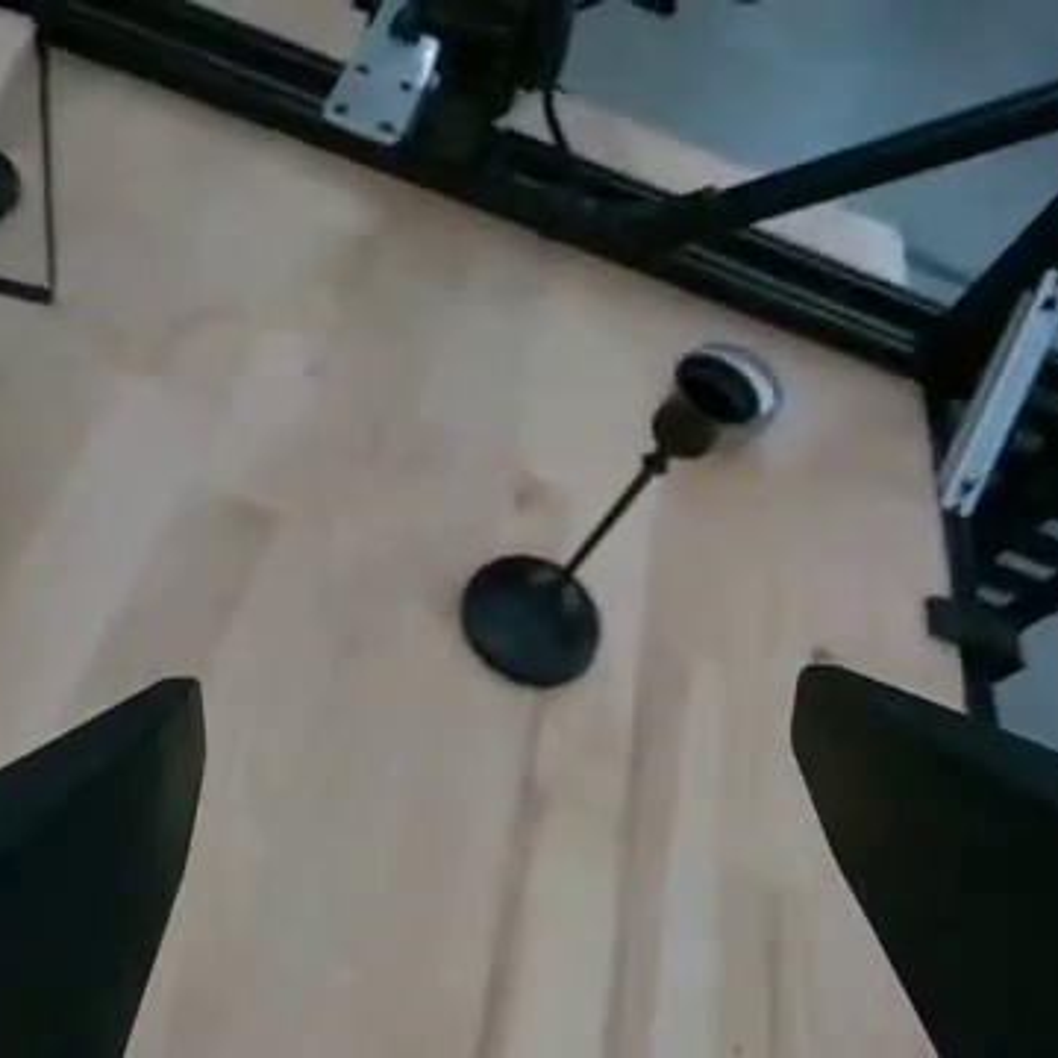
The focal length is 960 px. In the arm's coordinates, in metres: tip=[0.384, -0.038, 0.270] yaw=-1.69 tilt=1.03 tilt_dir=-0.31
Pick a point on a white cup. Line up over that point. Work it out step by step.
White cup: at (724, 383)
Spot straight below the gripper: below the image
Offset right in the image ≈ 0.134 m
Offset up in the image ≈ 0.187 m
Image right, in the arm's axes = (cos(yaw), sin(yaw)) = (cos(-1.69), sin(-1.69)) = (-0.119, -0.993)
Image up, in the arm's axes = (-sin(yaw), cos(yaw)) = (0.993, -0.119)
Move = offset right · image right + offset up · image up = 0.134 · (-0.119, -0.993) + 0.187 · (0.993, -0.119) = (0.170, -0.155) m
Target = tip + move = (0.384, -0.038) + (0.170, -0.155) = (0.554, -0.193) m
Length of the move = √(0.170² + (-0.155)²) = 0.230 m
Already lined up (within 0.02 m)? 0.230 ≥ 0.02, so no
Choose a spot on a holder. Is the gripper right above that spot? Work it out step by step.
Holder: at (568, 583)
Spot straight below the gripper: below the image
Offset right in the image ≈ 0.147 m
Offset up in the image ≈ 0.205 m
Image right, in the arm's axes = (cos(yaw), sin(yaw)) = (cos(-1.69), sin(-1.69)) = (-0.119, -0.993)
Image up, in the arm's axes = (-sin(yaw), cos(yaw)) = (0.993, -0.119)
Move = offset right · image right + offset up · image up = 0.147 · (-0.119, -0.993) + 0.205 · (0.993, -0.119) = (0.186, -0.170) m
Target = tip + move = (0.384, -0.038) + (0.186, -0.170) = (0.570, -0.208) m
Length of the move = √(0.186² + (-0.170)²) = 0.252 m
Lined up (within 0.02 m)? 0.252 ≥ 0.02, so no
